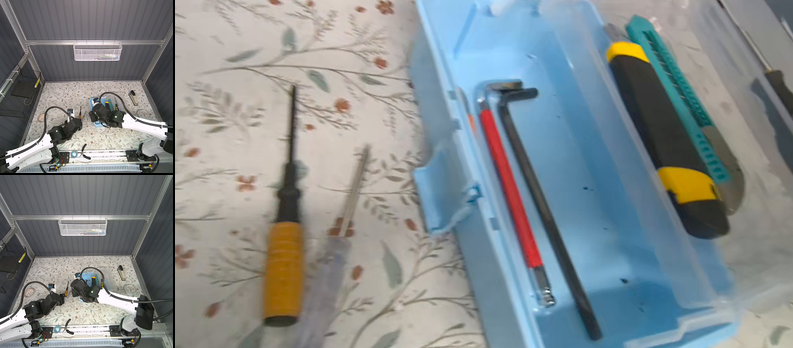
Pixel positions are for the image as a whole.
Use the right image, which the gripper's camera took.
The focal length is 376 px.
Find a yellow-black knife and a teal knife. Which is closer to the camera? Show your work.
Yellow-black knife: at (663, 143), depth: about 24.4 cm
Teal knife: at (682, 84), depth: about 28.5 cm
Compare the depths: 24.4 < 28.5
Closer to the camera: yellow-black knife
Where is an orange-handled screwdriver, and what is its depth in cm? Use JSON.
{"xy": [283, 270], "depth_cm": 21.5}
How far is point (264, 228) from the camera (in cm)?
24.0
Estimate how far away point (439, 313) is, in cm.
25.2
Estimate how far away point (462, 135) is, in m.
0.22
